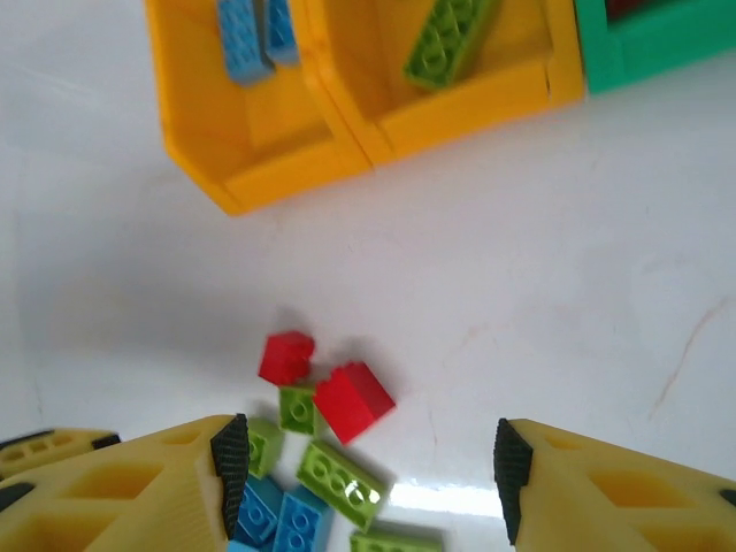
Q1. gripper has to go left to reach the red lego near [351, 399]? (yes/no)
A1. Yes

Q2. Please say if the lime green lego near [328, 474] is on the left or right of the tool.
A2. The lime green lego near [328, 474]? left.

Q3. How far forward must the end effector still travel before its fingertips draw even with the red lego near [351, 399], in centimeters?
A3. Roughly 15.0 centimeters ahead of the tips.

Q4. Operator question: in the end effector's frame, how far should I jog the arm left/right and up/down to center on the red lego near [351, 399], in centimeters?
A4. Go 1.2 centimeters left and 12.5 centimeters down.

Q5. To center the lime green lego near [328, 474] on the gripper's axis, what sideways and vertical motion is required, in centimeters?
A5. Go 2.9 centimeters left and 19.5 centimeters down.

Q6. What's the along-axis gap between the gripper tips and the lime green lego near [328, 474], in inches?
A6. The lime green lego near [328, 474]: 6.0 inches.

